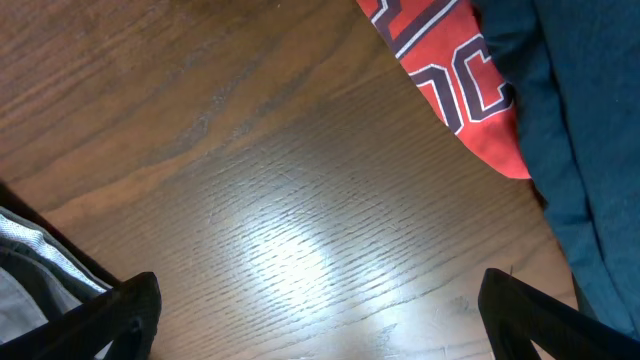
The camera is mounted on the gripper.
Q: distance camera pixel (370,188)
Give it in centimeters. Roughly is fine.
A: 22 cm.
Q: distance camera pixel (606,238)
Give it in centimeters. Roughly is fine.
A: 21 cm.
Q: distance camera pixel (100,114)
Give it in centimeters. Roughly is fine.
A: 20 cm.
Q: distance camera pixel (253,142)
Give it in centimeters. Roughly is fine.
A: 21 cm.
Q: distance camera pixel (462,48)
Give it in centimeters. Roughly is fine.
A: 18 cm.
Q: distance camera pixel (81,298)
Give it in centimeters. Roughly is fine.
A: 24 cm.
